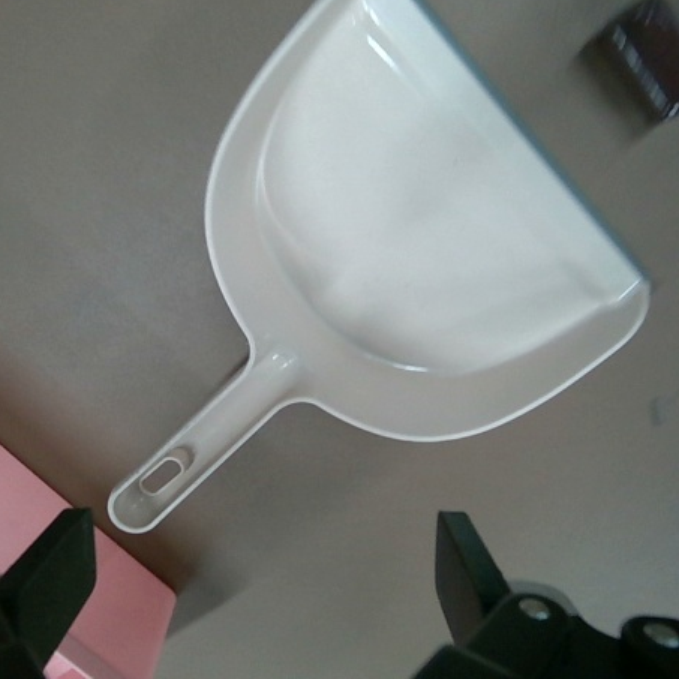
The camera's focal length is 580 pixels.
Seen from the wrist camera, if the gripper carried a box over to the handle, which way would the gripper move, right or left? left
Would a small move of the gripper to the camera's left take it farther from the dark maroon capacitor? yes
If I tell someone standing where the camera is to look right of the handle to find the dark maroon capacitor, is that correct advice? yes
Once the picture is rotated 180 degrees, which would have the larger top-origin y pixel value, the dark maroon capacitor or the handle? the dark maroon capacitor
